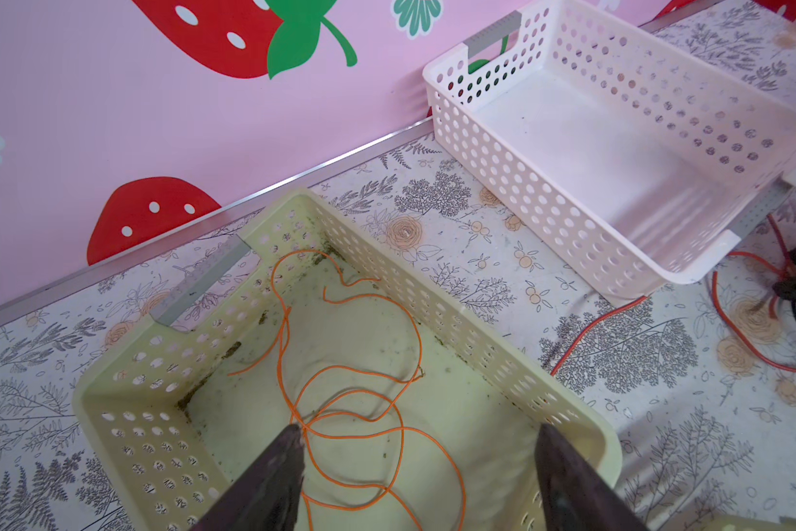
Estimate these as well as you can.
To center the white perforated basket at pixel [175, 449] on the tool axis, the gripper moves 18.3 cm to the left and 14.4 cm down.
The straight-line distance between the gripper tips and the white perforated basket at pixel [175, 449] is 25.3 cm.
